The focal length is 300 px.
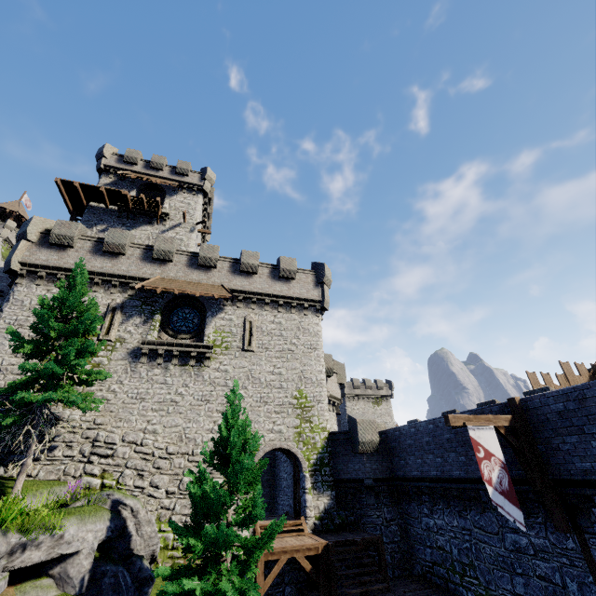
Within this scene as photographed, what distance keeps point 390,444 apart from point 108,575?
1444 centimetres

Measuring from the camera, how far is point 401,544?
53.5 feet

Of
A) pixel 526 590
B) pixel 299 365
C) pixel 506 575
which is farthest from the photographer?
pixel 299 365

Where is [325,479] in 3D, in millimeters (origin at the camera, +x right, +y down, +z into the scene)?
(1613, 10637, 17500)

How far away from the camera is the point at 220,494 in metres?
8.63

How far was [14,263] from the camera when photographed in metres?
17.7

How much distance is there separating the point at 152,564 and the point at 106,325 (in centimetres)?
1235

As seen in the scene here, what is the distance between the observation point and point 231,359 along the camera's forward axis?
19297 mm

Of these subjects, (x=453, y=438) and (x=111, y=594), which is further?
(x=453, y=438)

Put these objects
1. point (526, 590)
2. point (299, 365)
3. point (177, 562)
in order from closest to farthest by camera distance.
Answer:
point (526, 590) → point (177, 562) → point (299, 365)

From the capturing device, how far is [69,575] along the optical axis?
868 cm

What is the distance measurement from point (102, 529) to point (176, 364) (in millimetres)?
8887

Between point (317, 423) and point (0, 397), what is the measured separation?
16872mm

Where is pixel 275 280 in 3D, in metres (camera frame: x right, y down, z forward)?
(-1.75, -1.32, 22.88)

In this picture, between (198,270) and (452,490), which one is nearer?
(452,490)

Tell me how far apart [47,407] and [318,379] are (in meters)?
14.4

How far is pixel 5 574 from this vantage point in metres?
7.55

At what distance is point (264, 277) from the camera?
22734mm

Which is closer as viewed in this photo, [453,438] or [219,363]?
[453,438]

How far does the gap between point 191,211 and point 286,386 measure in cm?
2149

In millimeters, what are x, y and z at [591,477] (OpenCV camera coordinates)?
(8665, 5287, 8789)

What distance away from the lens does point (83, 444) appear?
1459 cm

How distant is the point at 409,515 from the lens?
1648cm
